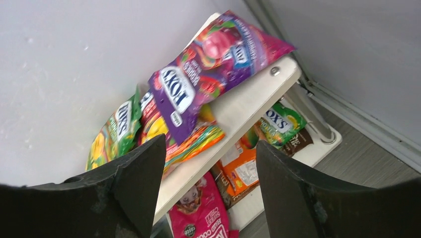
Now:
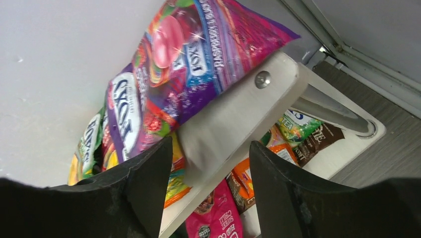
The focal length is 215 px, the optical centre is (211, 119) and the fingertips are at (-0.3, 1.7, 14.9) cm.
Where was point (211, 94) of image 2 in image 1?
[247, 74]
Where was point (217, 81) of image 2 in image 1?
[252, 67]
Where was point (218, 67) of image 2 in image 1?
[253, 59]
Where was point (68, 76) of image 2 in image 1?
[113, 67]
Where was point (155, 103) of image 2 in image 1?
[211, 77]
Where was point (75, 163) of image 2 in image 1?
[101, 139]
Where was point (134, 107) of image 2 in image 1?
[186, 84]
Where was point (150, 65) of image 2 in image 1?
[202, 58]
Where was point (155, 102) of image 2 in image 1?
[211, 76]
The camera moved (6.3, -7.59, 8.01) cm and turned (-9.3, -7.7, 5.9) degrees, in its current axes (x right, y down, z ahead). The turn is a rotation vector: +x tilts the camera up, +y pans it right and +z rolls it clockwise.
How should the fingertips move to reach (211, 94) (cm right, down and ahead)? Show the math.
Same point in image 1: (247, 74)
Lens distortion: small
Without the rotation = (247, 74) rotated by (9.3, 7.7, -5.9) degrees = (273, 28)
Parallax in y = 28 - 94 = -66 px
Pixels from centre = 28 - 119 = -91 px
Depth = (focal length · move down - pixels from centre · move ahead) / parallax = (215 · (-7.59) - (-91) · 8.01) / (-66) = (-1631.85 - (-728.91)) / (-66) = -902.94 / (-66) = 13.7 cm
Right of the camera = (x - centre x) · depth / focal length = (211 - 211) · 13.7 / 215 = 0.0 cm
Down from the camera = (y - centre y) · depth / focal length = (94 - 119) · 13.7 / 215 = -1.6 cm
Offset = (right, down, depth) - fingertips = (0.0, -1.6, 13.7) - (-0.3, 1.7, 14.9) = (0.3, -3.3, -1.2) cm
Is that point where the fingertips would close? no
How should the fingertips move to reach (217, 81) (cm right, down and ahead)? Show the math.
Same point in image 1: (252, 67)
Lens distortion: small
Without the rotation = (252, 67) rotated by (9.3, 7.7, -5.9) degrees = (278, 20)
Parallax in x = 278 - 217 = 61 px
Pixels from centre = 278 - 211 = 67 px
Depth = (focal length · move right - pixels from centre · move ahead) / parallax = (215 · 6.3 - 67 · 8.01) / 61 = (1354.5 - 536.67) / 61 = 817.83 / 61 = 13.4 cm
Right of the camera = (x - centre x) · depth / focal length = (217 - 211) · 13.4 / 215 = 0.4 cm
Down from the camera = (y - centre y) · depth / focal length = (81 - 119) · 13.4 / 215 = -2.4 cm
Offset = (right, down, depth) - fingertips = (0.4, -2.4, 13.4) - (-0.3, 1.7, 14.9) = (0.7, -4.1, -1.5) cm
Is that point where the fingertips would close? no
